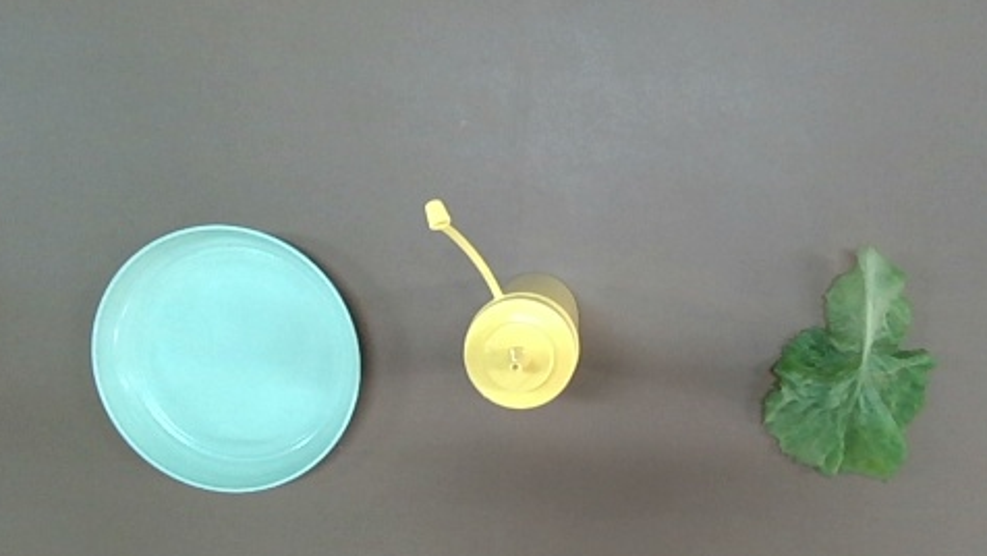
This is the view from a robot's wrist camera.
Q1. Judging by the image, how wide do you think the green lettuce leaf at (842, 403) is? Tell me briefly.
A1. The width across the green lettuce leaf at (842, 403) works out to 104 millimeters.

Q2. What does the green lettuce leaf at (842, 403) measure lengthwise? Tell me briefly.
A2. Physically, the green lettuce leaf at (842, 403) is about 160 millimeters in length.

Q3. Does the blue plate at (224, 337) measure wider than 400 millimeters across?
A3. no

